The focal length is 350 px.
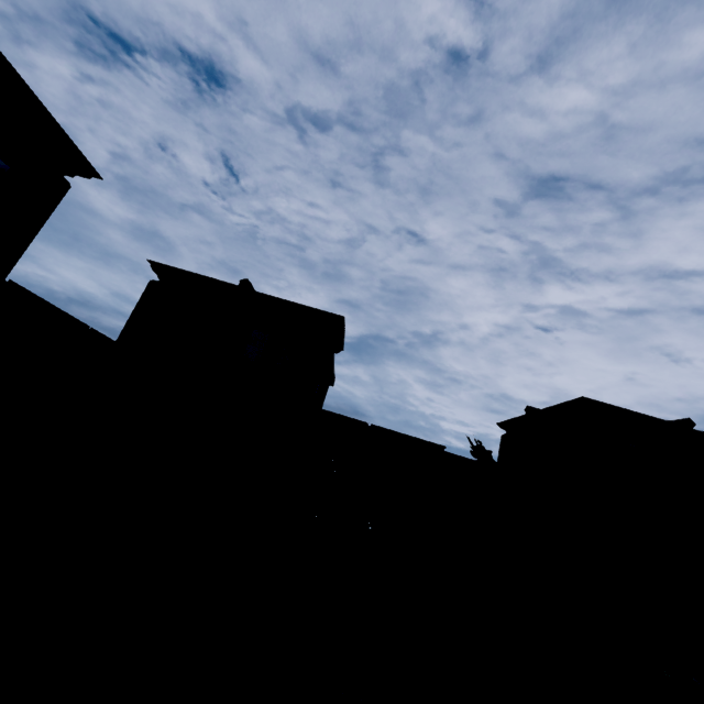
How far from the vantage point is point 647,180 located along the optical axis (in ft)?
259

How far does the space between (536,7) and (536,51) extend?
309 inches

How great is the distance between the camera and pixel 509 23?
78312 mm

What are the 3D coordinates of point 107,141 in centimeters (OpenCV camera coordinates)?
(-5536, -4765, 7962)

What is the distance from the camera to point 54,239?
258ft

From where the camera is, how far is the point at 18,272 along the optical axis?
249ft

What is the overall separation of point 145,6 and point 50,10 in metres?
18.0

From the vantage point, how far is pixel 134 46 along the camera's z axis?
76.6 meters

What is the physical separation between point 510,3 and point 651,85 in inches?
1380

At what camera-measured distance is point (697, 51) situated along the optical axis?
233ft

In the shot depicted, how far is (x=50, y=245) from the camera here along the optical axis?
7825 centimetres

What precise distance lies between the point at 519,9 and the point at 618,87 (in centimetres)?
2761

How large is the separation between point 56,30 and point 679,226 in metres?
138

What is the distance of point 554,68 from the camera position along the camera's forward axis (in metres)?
79.4

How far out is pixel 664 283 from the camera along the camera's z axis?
79.2m

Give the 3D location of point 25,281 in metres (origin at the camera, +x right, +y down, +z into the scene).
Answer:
(-71.06, -15.46, 76.69)

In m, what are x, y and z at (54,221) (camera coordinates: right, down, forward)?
(-66.09, -28.95, 78.19)

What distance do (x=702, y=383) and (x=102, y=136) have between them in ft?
468
